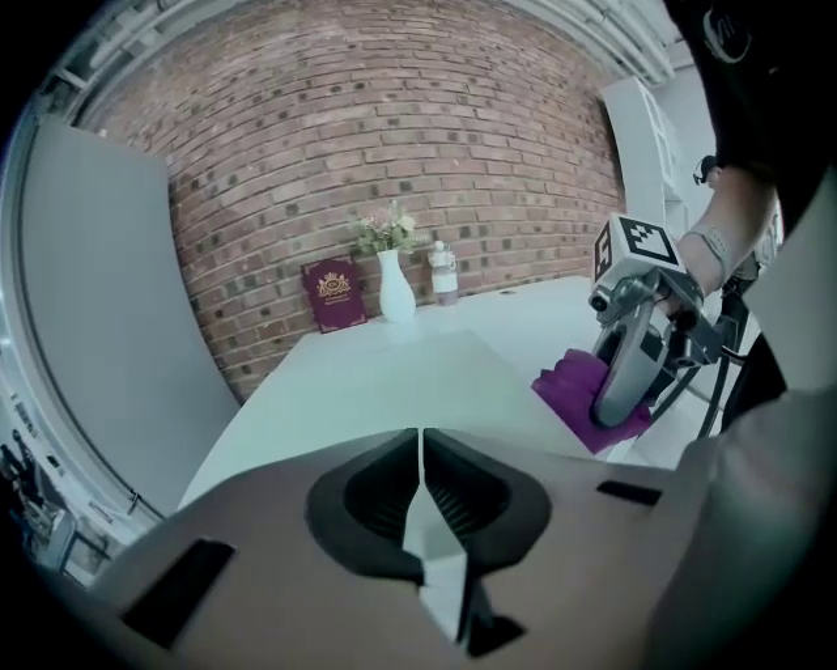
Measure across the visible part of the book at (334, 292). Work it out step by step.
Real span ≈ 15.7 cm
Endpoints: (310, 299), (359, 287)
Span in pixels = √((359 - 310)² + (299 - 287)²) = 50 px
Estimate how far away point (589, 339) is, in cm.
31.3
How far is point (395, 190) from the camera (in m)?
0.559
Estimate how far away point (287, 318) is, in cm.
60.8
